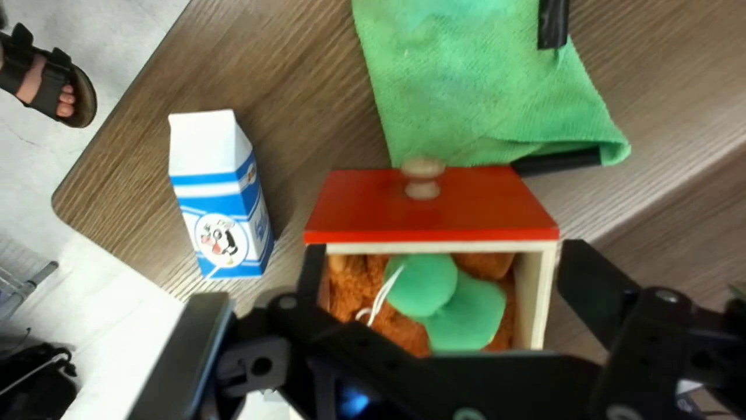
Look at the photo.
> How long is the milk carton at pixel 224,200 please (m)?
Around 0.104 m long.
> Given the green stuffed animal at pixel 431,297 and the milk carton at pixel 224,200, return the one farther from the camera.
That's the milk carton.
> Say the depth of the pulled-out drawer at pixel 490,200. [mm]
I'd estimate 217 mm.
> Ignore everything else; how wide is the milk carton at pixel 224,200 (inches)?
I'd estimate 1.9 in.
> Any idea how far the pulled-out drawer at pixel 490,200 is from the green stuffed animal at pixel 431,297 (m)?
0.057 m or so.
